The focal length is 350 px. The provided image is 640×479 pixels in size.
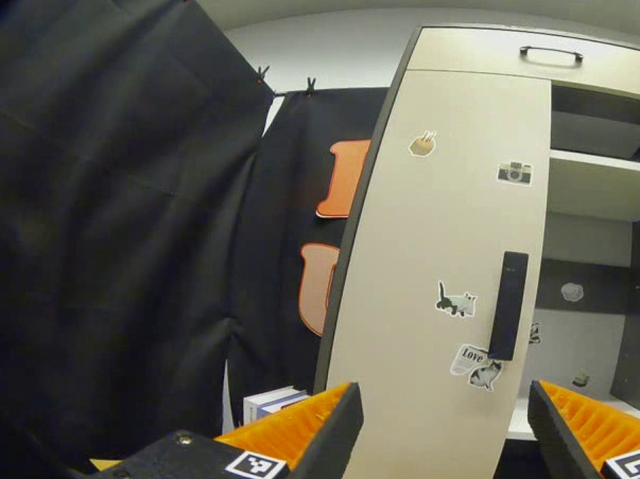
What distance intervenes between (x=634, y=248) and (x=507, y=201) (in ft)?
1.38

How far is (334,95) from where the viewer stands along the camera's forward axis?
49.23 inches

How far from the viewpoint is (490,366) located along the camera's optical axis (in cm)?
35.5

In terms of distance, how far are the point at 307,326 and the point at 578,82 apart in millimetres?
1038

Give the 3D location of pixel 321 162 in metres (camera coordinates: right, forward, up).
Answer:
(-0.006, 1.177, 0.302)

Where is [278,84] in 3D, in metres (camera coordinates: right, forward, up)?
(-0.242, 1.403, 0.772)

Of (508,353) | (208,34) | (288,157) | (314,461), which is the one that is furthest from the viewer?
(288,157)

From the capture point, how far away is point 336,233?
3.508 feet

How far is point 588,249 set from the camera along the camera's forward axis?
55.4 centimetres

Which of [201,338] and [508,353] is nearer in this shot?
[508,353]

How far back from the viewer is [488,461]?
0.32 metres

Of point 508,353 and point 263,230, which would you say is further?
point 263,230

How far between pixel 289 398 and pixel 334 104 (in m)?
1.13

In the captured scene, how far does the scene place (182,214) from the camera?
3.284 feet

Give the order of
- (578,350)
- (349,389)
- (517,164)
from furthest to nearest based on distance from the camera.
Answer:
(578,350)
(517,164)
(349,389)

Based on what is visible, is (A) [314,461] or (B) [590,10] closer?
(A) [314,461]

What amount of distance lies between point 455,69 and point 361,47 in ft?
5.16

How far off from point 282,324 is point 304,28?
2.15 metres

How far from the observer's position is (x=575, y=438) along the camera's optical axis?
0.07m

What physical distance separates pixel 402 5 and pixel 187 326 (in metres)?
2.33

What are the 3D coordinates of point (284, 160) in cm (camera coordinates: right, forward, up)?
(-14.4, 125.0, 32.6)

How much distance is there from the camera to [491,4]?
1.43 m

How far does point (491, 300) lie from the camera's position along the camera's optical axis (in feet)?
1.22
